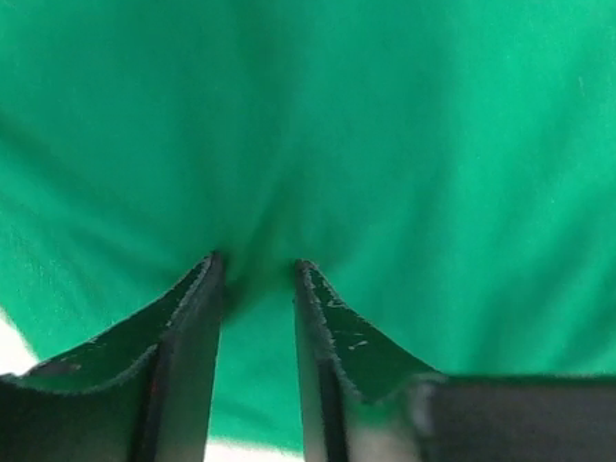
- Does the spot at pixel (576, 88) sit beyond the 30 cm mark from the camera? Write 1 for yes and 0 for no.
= 0
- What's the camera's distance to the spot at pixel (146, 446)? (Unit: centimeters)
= 7.0
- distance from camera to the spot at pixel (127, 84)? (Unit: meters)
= 0.124
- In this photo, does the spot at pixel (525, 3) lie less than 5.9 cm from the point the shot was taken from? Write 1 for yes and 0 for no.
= 0
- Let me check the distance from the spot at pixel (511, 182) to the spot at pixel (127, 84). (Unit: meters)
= 0.109
